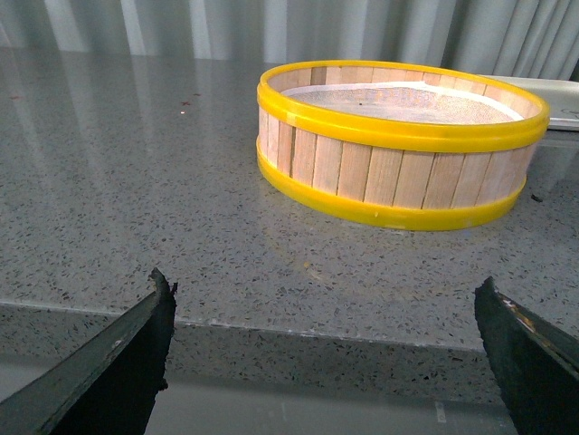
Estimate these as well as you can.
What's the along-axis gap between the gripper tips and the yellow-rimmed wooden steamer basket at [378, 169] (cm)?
12.3

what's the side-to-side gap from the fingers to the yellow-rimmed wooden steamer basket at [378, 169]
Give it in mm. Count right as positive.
44

